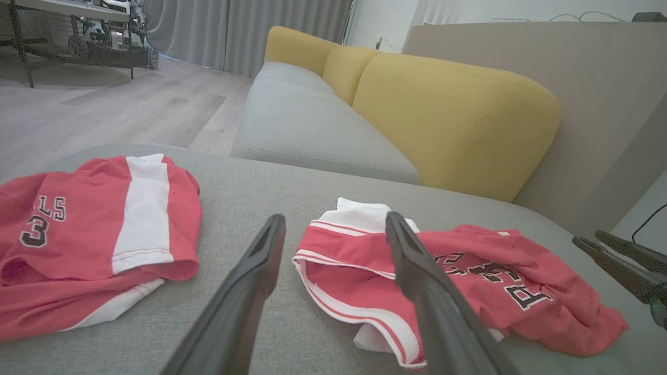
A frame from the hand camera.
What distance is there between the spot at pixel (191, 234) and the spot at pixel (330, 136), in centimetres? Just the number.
56.4
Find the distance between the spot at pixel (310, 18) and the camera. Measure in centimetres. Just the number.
315.6
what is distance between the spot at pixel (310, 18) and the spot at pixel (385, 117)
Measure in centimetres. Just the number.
280.9
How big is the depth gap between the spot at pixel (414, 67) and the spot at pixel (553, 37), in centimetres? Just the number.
25.4
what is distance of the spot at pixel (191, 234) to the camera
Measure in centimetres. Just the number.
24.5
